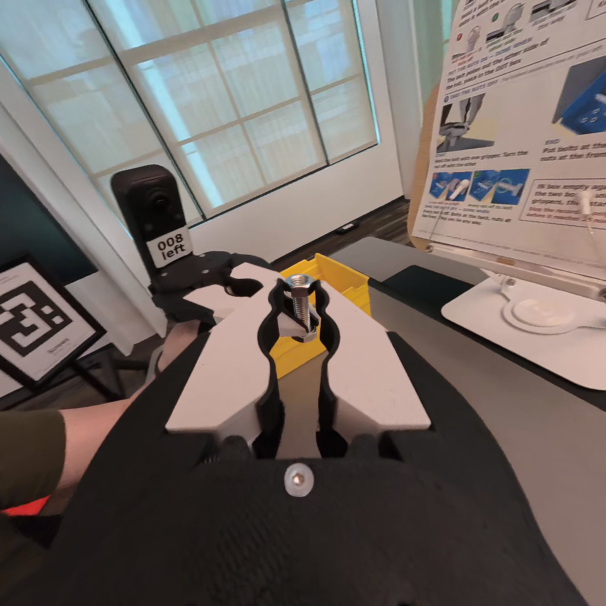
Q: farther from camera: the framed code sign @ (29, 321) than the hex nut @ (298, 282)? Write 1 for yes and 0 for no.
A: 1
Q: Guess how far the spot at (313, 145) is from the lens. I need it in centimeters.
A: Around 284.7 centimeters.
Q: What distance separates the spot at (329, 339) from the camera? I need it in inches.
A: Its depth is about 4.0 inches.
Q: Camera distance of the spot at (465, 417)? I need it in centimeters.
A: Maybe 6.5 centimeters.
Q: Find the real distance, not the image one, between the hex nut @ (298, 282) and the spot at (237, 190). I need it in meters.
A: Estimated: 2.921 meters.
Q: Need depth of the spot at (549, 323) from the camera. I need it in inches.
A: Maybe 13.9 inches.
